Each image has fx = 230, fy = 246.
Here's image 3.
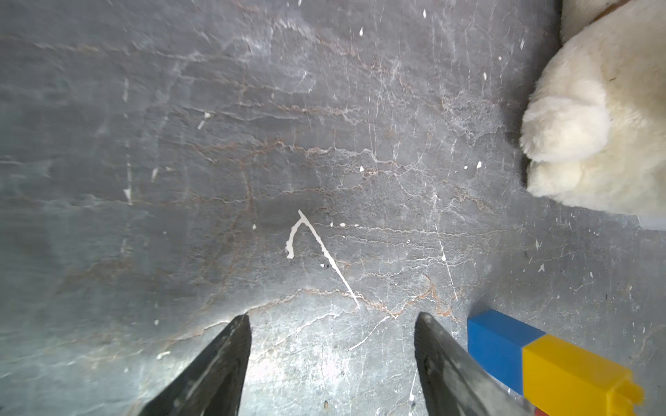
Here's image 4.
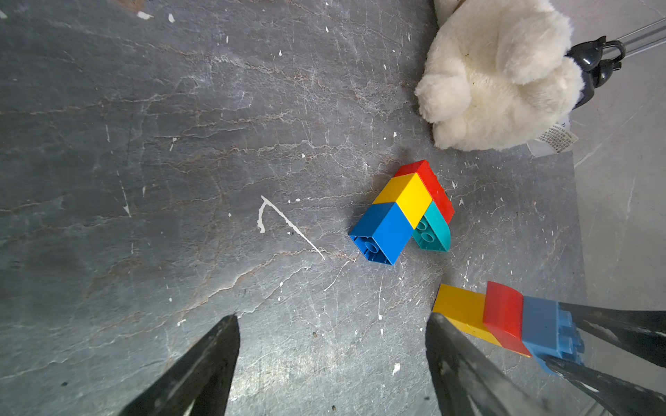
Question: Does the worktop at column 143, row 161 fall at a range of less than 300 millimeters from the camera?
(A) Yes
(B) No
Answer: A

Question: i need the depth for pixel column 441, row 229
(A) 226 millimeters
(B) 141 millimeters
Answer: A

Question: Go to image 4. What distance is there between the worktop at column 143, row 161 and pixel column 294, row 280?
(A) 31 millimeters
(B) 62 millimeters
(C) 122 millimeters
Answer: C

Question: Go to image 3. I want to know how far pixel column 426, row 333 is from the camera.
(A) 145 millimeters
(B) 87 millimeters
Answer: B

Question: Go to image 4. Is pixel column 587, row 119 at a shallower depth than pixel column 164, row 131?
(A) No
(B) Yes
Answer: A

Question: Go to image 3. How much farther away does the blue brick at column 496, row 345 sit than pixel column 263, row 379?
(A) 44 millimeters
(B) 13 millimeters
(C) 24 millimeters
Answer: A

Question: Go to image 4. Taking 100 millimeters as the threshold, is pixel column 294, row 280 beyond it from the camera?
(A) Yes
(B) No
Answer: A

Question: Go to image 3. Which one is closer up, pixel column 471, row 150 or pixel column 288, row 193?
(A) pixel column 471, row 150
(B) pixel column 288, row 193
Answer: B

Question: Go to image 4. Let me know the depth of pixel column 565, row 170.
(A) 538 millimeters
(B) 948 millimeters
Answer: A

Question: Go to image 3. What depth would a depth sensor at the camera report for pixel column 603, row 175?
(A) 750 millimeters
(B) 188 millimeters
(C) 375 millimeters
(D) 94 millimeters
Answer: B

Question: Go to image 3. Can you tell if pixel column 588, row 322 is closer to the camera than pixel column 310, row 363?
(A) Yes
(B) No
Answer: B

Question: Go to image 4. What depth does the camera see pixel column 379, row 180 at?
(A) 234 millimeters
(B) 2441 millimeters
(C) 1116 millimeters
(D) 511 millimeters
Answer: A

